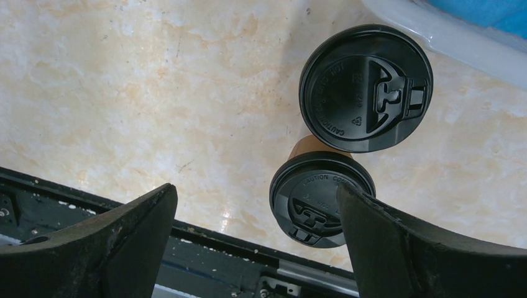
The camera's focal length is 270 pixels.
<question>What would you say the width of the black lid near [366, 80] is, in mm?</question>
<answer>About 84 mm.</answer>
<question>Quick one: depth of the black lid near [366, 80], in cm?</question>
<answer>About 17.5 cm.</answer>
